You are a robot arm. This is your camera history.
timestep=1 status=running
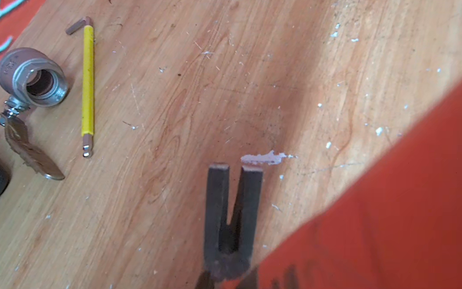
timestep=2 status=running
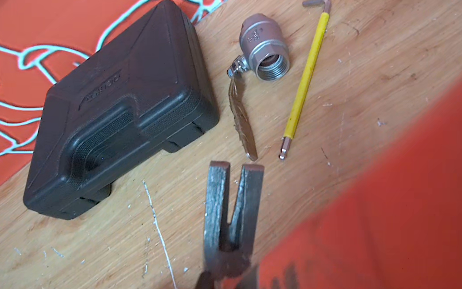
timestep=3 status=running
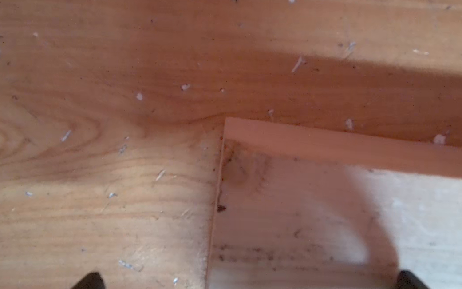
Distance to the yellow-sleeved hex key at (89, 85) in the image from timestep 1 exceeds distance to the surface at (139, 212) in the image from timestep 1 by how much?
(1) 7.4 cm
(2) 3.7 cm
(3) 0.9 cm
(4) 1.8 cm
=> (1) 7.4 cm
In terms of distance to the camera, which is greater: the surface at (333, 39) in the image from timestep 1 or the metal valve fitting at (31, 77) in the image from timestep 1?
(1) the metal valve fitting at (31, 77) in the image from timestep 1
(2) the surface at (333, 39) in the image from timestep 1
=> (1) the metal valve fitting at (31, 77) in the image from timestep 1
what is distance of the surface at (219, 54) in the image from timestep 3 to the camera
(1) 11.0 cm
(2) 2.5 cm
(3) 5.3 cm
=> (1) 11.0 cm
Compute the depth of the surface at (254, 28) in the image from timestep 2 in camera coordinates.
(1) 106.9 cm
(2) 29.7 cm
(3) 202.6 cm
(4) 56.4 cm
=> (2) 29.7 cm
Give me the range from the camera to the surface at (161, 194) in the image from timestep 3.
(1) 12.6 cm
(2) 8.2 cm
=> (1) 12.6 cm
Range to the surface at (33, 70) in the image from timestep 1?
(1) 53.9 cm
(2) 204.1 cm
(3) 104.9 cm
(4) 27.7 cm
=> (4) 27.7 cm
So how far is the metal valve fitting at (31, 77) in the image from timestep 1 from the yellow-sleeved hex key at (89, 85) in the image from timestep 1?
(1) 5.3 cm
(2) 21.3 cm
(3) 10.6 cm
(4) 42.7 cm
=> (1) 5.3 cm
